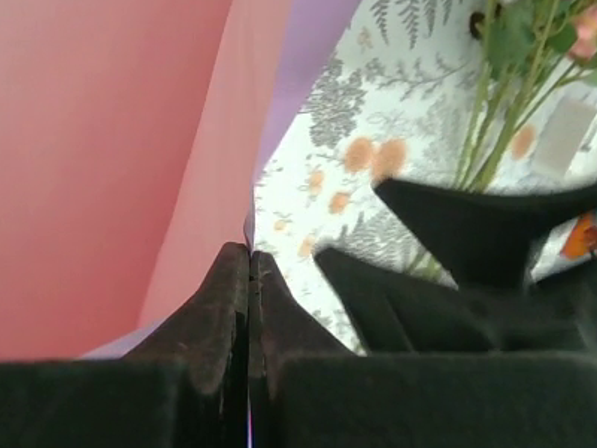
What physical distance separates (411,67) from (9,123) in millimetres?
289

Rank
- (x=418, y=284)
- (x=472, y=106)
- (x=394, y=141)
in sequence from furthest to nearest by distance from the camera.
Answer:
(x=472, y=106), (x=394, y=141), (x=418, y=284)

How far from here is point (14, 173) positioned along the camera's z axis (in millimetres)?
277

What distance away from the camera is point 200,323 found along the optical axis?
9.3 cm

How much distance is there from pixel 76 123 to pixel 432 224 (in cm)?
20.5

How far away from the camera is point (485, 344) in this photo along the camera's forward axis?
0.25 meters

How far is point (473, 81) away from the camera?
1.654ft

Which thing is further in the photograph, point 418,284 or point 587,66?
point 587,66

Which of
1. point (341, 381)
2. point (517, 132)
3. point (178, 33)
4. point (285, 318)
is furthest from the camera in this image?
point (517, 132)

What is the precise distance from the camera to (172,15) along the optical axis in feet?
0.96

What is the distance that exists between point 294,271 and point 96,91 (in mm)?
222

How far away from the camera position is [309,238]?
44.8 centimetres

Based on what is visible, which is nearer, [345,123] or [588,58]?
[345,123]

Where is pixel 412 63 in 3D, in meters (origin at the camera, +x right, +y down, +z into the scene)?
(0.084, -0.120, 0.437)

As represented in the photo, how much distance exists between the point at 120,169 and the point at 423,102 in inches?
10.11

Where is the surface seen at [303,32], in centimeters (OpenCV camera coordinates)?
(0.3, -12.0, 36.0)

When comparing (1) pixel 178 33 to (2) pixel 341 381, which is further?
(1) pixel 178 33

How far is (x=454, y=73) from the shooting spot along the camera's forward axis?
47.9 cm

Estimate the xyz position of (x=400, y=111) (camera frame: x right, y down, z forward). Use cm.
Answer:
(7.8, -8.7, 45.3)

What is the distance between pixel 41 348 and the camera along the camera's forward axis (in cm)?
32.4

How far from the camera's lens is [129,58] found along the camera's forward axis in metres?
0.29

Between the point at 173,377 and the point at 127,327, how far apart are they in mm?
345

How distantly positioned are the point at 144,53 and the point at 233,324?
23.6cm
